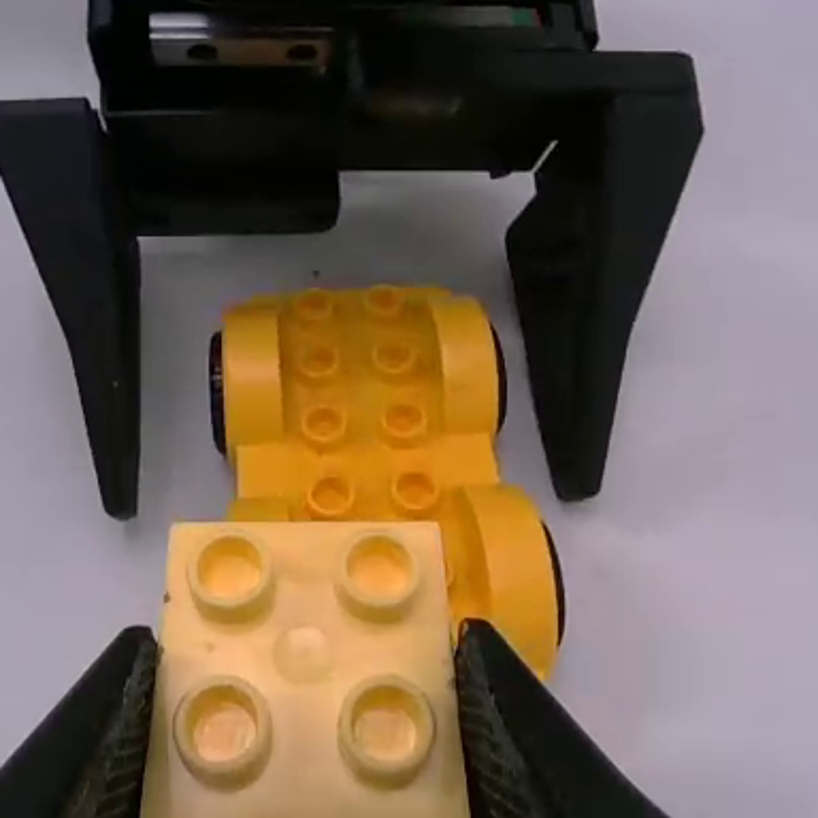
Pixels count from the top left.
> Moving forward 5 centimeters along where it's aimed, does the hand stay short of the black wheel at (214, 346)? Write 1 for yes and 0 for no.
1
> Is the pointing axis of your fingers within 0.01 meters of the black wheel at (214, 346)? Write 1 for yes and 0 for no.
0
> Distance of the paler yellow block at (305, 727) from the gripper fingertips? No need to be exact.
1 centimeter
